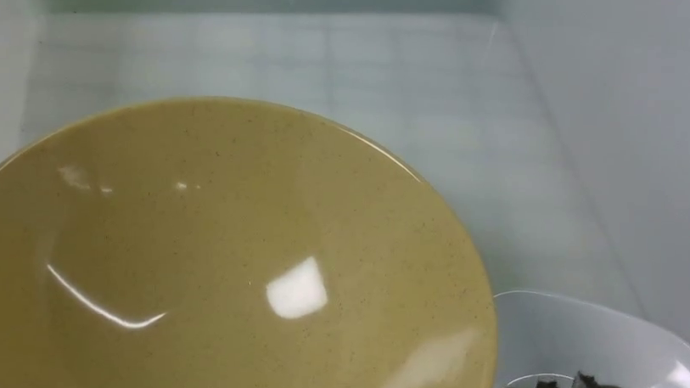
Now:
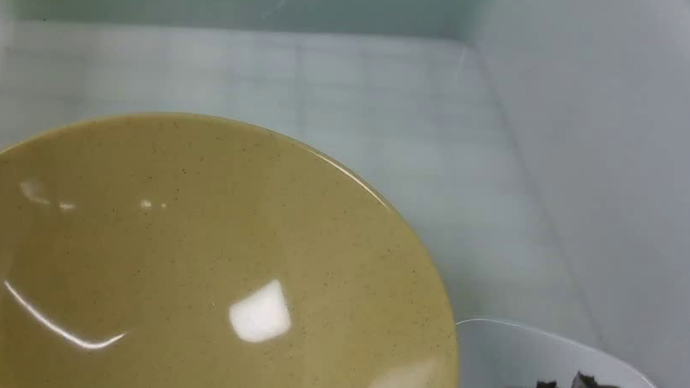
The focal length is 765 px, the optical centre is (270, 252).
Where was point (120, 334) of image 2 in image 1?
[160, 314]
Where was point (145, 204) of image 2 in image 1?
[180, 186]
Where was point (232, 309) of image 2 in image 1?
[269, 287]
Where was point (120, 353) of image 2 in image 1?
[160, 332]
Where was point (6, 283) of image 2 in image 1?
[49, 267]
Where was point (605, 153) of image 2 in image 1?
[642, 120]
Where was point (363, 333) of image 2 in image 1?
[400, 306]
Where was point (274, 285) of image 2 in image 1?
[310, 262]
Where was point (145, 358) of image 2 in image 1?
[185, 338]
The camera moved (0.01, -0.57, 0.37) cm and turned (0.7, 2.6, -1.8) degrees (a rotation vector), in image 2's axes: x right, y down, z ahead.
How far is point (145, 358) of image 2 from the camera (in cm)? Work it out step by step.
Match in image 1: (185, 338)
Lens distortion: small
Corrected for the turn = (185, 338) rotated by (-0.7, -2.6, 1.8) degrees = (147, 345)
Disparity in y = 345 - 358 = -13 px
Pixels from centre = 345 - 252 = 93 px
Depth = (focal length * move down - pixels from centre * move ahead) / disparity = (765 * (-0.57) - 93 * 0.37) / (-13) = (-436.05 - 34.41) / (-13) = -470.46 / (-13) = 36.2 cm
